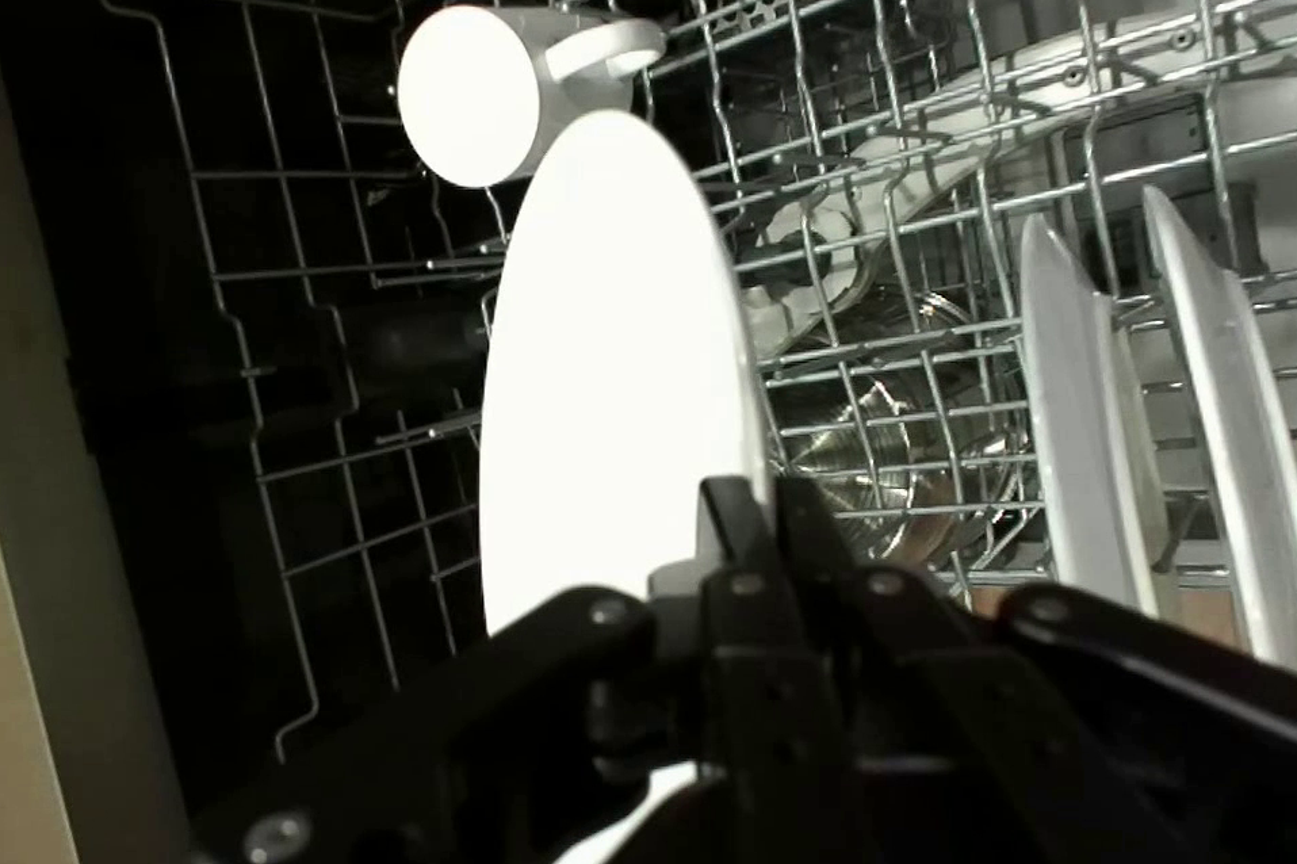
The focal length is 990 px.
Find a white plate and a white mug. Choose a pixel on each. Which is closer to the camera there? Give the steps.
White plate: pixel (584, 500), depth ~ 27.5 cm
White mug: pixel (511, 69), depth ~ 45.7 cm
Depths: 27.5 < 45.7
Closer to the camera: white plate
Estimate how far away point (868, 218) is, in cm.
50.0
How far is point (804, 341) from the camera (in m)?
0.54
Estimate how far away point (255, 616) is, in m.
0.55
